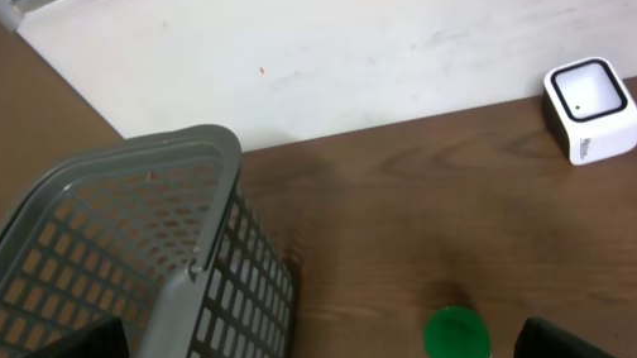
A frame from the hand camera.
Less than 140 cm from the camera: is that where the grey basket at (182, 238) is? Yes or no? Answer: Yes
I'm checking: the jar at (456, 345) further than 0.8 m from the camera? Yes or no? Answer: No
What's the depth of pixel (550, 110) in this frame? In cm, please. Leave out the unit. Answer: 58.2
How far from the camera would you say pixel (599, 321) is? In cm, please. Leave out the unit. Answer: 44.3
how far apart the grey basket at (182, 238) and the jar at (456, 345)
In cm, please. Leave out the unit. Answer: 38.8
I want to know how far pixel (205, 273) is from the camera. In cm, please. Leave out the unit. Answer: 31.8
